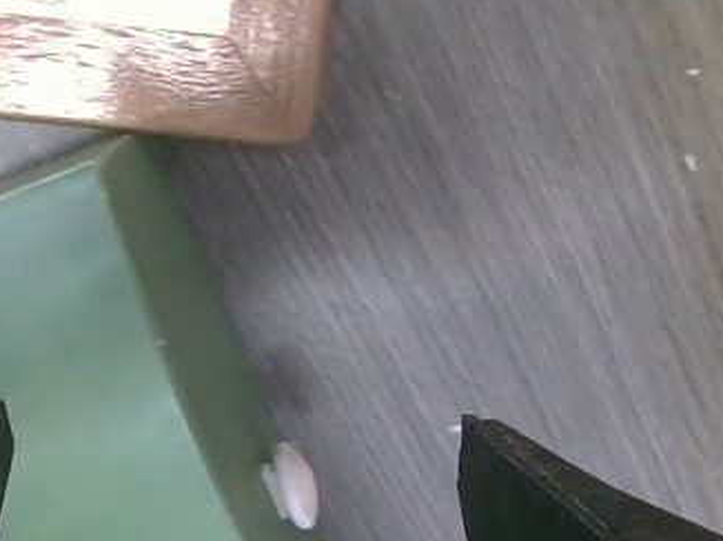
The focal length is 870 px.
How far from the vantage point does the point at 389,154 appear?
0.22 m

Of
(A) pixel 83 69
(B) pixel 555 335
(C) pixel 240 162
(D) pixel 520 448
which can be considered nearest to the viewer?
(D) pixel 520 448

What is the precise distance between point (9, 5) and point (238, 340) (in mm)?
100

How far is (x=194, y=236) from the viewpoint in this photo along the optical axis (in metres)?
0.22

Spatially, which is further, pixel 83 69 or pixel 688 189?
pixel 688 189

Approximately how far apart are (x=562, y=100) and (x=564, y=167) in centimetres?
1.6

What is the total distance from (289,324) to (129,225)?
7.9 cm

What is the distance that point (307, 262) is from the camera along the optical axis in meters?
0.23

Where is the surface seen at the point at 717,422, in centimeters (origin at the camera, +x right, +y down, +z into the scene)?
(9.8, 4.2, 25.2)

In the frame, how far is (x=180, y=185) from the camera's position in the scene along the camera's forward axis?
0.22 m

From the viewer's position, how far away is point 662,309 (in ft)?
0.79

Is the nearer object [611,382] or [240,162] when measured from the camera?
[240,162]

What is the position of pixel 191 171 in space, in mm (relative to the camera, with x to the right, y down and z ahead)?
(-43, -25, 217)

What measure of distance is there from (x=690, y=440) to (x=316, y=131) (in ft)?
0.45

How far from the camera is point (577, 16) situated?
21.6 centimetres

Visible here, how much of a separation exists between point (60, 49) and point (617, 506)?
143 mm

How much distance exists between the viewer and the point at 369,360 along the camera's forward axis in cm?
23.7

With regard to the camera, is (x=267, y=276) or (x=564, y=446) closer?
(x=267, y=276)

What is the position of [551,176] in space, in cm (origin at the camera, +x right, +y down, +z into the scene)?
(4.6, -2.3, 22.7)

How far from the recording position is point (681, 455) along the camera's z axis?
0.25 m

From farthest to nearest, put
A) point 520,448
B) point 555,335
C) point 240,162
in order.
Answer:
point 555,335 > point 240,162 > point 520,448

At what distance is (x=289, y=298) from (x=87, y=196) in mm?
58

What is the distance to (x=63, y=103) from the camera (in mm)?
185
